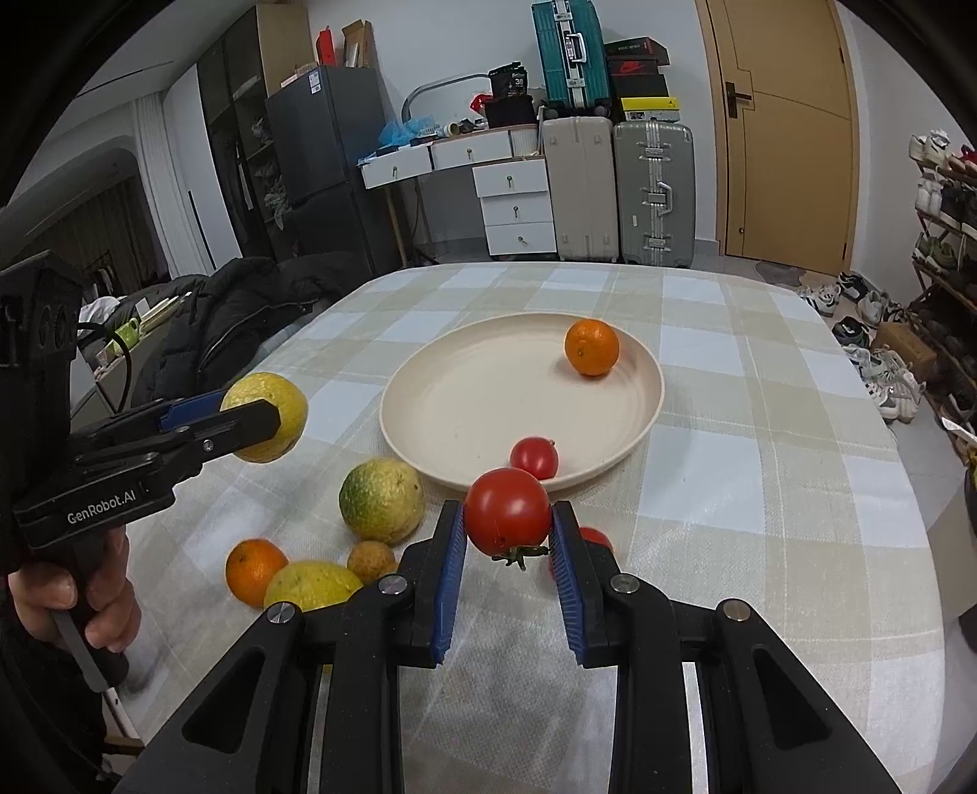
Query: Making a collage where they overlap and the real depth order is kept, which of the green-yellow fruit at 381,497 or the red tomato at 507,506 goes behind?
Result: The green-yellow fruit.
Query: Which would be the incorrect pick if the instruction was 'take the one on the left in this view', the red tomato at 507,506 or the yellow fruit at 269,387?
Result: The red tomato.
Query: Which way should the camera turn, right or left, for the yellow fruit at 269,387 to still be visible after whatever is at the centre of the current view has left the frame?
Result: Left.
